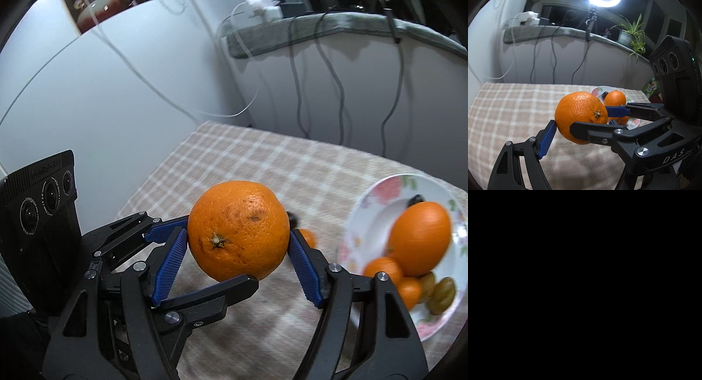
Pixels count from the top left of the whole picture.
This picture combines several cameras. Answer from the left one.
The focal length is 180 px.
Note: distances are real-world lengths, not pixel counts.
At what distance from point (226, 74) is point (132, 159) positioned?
36.3 centimetres

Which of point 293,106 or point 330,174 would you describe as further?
point 293,106

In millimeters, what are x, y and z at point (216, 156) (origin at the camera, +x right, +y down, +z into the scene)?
(-36, -53, 338)

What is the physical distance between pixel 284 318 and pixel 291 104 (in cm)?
47.8

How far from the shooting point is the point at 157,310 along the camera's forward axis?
63mm

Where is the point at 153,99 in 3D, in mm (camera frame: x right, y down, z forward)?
(-189, -197, 355)

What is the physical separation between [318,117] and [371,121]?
0.482 feet

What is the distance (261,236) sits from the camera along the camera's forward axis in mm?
96

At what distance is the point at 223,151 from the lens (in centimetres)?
33.9

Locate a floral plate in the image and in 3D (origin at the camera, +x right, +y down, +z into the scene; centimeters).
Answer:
(377, 190), at (14.7, 0.6, 14.3)

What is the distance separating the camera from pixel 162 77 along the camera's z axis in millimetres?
347

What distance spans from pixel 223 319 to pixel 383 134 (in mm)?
470

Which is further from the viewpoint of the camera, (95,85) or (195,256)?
(95,85)

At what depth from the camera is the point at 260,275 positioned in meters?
0.100

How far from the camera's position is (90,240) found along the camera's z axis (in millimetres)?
111

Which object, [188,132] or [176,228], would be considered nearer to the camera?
[176,228]

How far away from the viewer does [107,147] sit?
0.312m

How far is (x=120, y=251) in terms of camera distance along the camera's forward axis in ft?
0.381
